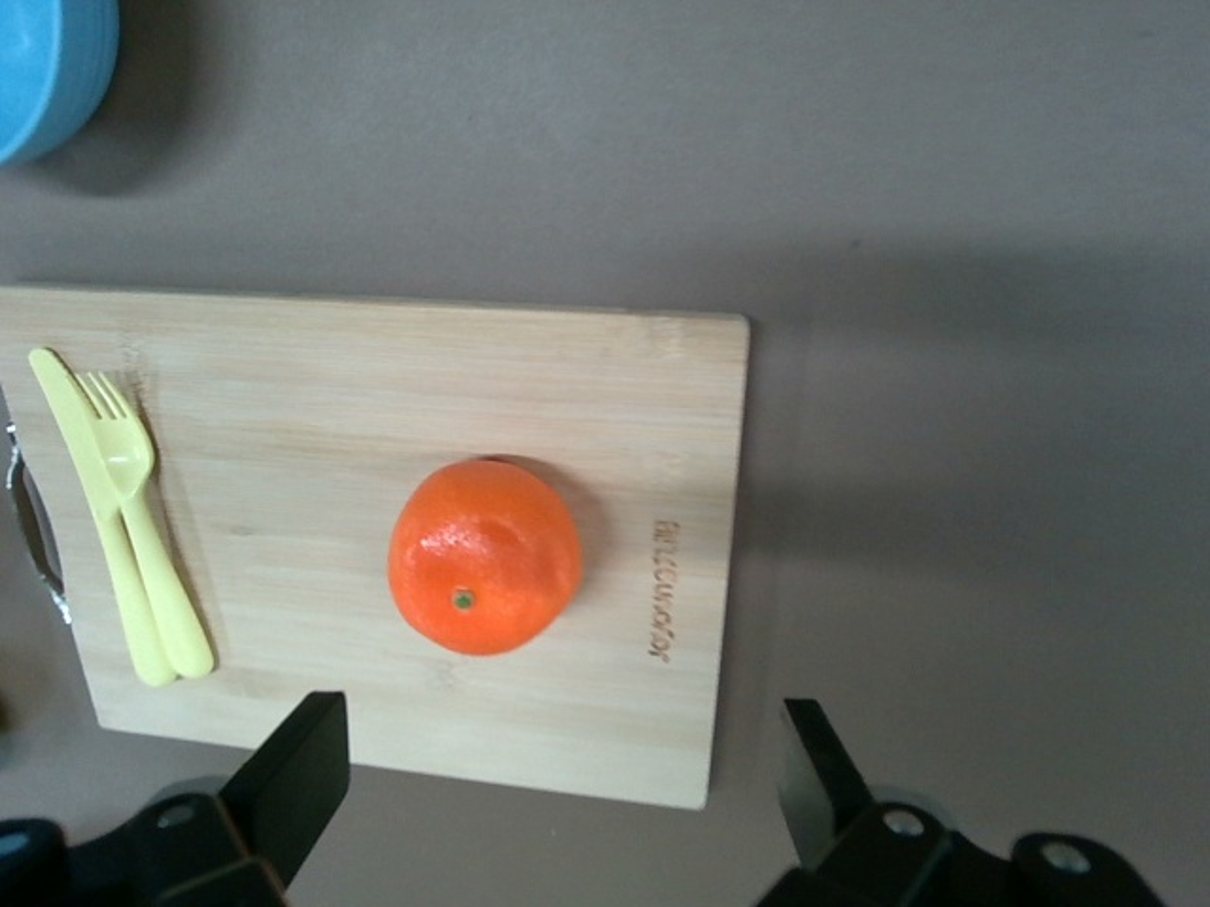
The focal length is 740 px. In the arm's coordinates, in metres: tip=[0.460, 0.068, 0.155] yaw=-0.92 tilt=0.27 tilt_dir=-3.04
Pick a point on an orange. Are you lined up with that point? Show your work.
Orange: at (486, 556)
Where the gripper would land: (637, 497)
Error right in the picture ≈ -0.048 m
Error up in the picture ≈ -0.004 m
Picture right, in the arm's axes = (cos(yaw), sin(yaw)) = (cos(-0.92), sin(-0.92)) = (0.606, -0.796)
Picture up, in the arm's axes = (-sin(yaw), cos(yaw)) = (0.796, 0.606)
Move = error right · picture right + error up · picture up = -0.048 · (0.606, -0.796) + (-0.004) · (0.796, 0.606) = (-0.032, 0.036) m
Goal = tip + move = (0.460, 0.068) + (-0.032, 0.036) = (0.428, 0.104) m
Length of the move = √((-0.032)² + 0.036²) = 0.048 m
Lined up (within 0.02 m)? 0.048 ≥ 0.02, so no
